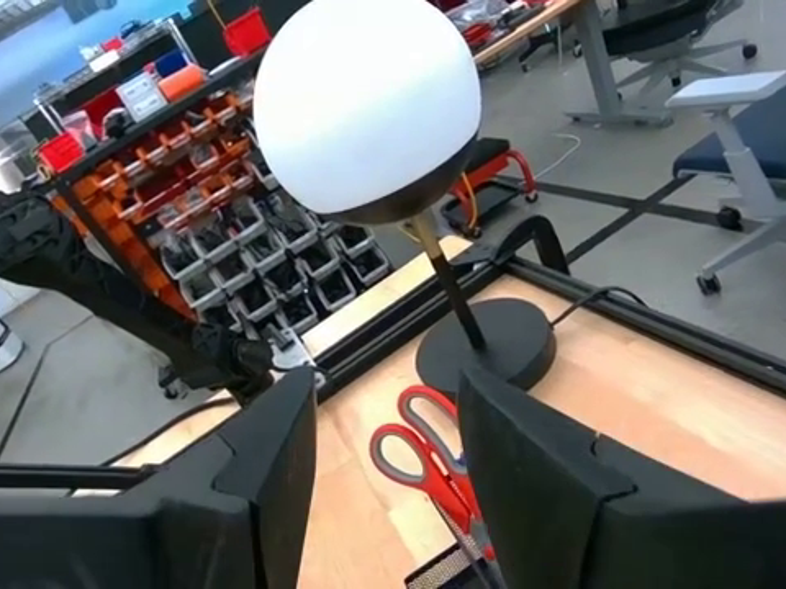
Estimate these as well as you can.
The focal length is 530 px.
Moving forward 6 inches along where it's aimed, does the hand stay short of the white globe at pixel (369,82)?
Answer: yes
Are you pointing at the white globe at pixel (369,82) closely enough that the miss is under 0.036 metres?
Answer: no
